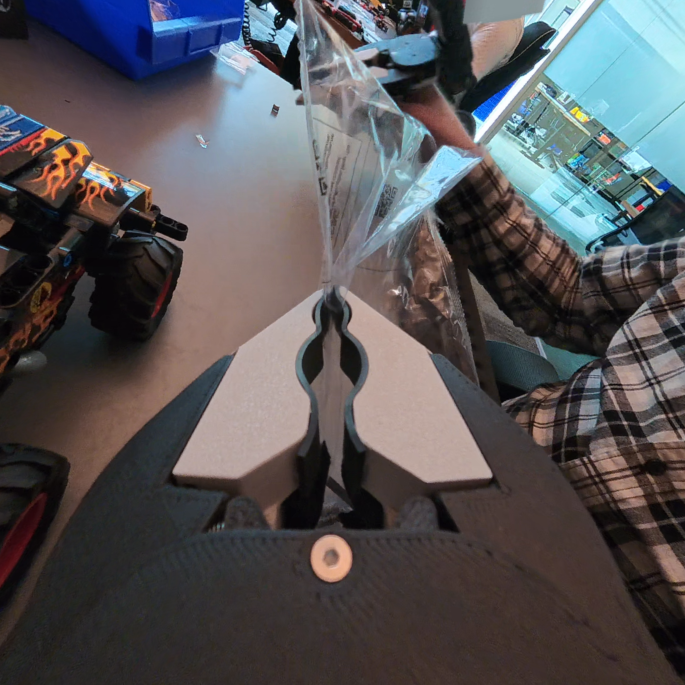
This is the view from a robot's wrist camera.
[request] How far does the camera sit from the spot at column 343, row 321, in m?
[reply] roughly 0.12 m
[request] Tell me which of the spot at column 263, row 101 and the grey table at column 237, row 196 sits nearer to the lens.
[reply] the grey table at column 237, row 196
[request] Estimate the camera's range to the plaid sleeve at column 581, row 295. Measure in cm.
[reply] roughly 43 cm
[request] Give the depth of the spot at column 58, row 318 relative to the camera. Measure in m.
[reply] roughly 0.13 m
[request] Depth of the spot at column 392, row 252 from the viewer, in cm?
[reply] roughly 16 cm
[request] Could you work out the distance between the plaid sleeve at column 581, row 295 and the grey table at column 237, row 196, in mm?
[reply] roughly 423 mm
